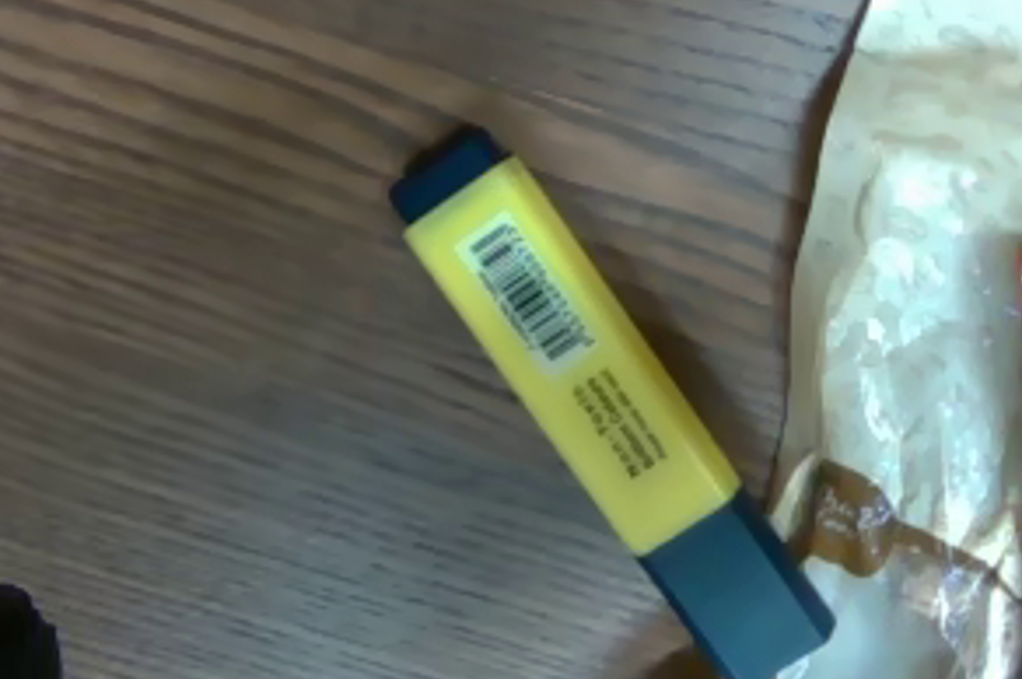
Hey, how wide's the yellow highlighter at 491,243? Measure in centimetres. Roughly 2.4cm.
